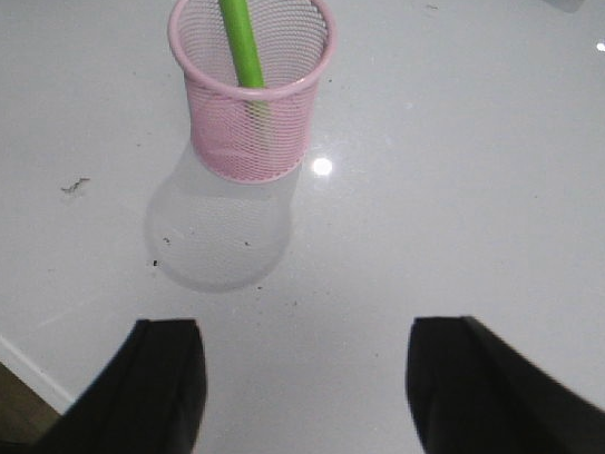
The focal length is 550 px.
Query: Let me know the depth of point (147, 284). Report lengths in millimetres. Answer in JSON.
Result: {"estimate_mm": 325}
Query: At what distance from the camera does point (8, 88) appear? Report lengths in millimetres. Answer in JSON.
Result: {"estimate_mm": 373}
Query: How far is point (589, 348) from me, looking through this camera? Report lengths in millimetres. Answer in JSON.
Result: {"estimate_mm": 335}
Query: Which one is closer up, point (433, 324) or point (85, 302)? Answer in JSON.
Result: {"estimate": "point (433, 324)"}
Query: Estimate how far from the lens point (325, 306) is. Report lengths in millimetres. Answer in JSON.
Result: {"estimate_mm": 330}
